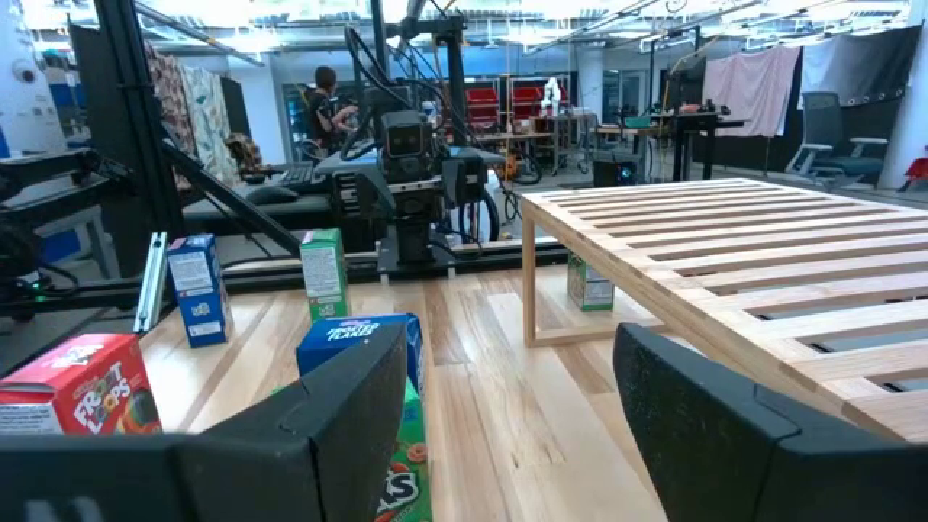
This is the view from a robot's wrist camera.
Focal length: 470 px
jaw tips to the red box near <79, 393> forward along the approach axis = 12.7 centimeters
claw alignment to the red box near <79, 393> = Left 23.4 centimeters / down 10.7 centimeters
